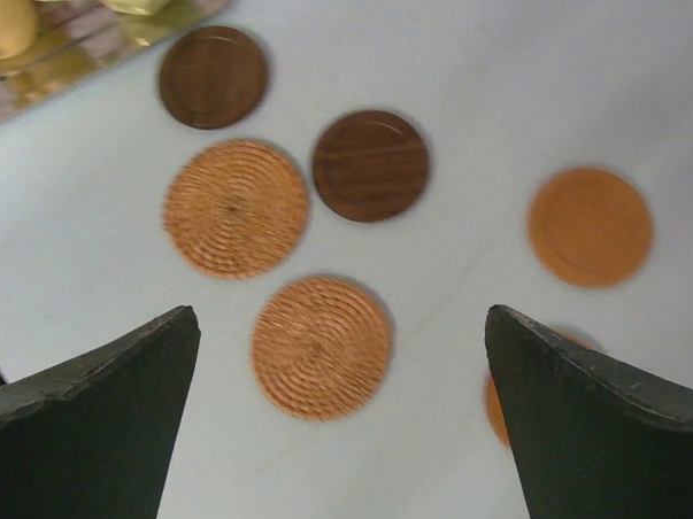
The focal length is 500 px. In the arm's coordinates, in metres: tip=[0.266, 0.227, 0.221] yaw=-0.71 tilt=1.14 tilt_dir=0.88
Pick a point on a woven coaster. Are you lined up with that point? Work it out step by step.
Woven coaster: at (322, 347)
Spot straight below the gripper: (350, 356)
Offset right in the image ≈ -0.020 m
Offset up in the image ≈ 0.006 m
Image right, in the arm's axes = (cos(yaw), sin(yaw)) = (cos(-0.71), sin(-0.71)) = (0.758, -0.652)
Image up, in the arm's axes = (-sin(yaw), cos(yaw)) = (0.652, 0.758)
Move = offset right * image right + offset up * image up = -0.020 * (0.758, -0.652) + 0.006 * (0.652, 0.758) = (-0.011, 0.018) m
Goal = tip + move = (0.266, 0.227) + (-0.011, 0.018) = (0.255, 0.245) m
Length of the move = sqrt((-0.011)^2 + 0.018^2) = 0.021 m
Lined up (within 0.02 m)? 0.021 >= 0.02, so no
